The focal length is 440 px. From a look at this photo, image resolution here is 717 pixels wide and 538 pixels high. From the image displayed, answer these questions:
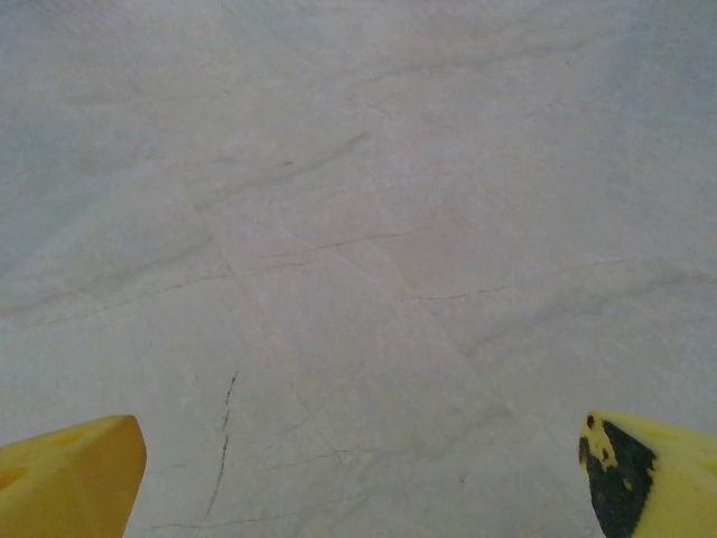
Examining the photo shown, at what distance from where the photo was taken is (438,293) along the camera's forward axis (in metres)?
0.17

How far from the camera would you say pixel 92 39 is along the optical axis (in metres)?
0.32

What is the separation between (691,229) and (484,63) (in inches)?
5.71

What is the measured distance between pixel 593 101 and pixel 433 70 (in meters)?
0.09

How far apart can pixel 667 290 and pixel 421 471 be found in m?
0.11

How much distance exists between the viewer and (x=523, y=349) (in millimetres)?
153

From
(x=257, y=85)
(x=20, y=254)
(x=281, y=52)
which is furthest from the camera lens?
(x=281, y=52)

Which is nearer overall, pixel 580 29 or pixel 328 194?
pixel 328 194

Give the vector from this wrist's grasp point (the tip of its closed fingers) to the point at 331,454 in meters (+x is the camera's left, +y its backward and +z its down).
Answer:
(0.009, -0.045, 0.023)

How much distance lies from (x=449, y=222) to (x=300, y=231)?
6.4cm

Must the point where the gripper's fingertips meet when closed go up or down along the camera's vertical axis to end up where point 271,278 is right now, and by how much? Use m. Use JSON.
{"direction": "up", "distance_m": 0.032}

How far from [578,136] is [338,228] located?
12.7cm

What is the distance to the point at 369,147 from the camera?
8.71 inches

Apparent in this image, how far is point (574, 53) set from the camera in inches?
10.02

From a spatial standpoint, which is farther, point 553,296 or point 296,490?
point 553,296

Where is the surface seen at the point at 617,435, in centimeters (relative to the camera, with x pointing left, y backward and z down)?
(-4.9, -8.0, 3.0)

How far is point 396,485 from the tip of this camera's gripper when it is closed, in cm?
5.0

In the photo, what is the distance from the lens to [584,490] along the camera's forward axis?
0.414ft

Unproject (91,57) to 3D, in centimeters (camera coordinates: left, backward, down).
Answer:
(18.3, -30.4, -14.9)

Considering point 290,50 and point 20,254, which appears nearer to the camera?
point 20,254

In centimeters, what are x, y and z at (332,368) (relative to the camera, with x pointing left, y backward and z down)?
(0.7, -15.5, 3.4)

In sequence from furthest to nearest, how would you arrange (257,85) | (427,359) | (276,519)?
1. (257,85)
2. (427,359)
3. (276,519)

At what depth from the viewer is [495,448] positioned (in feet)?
0.44

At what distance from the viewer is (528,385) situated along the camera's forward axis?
145 millimetres

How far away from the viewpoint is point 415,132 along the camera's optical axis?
0.739ft

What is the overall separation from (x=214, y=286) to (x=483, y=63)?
20.0 centimetres

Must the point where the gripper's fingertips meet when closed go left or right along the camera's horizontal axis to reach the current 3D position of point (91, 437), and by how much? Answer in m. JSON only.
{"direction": "left", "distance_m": 0.049}
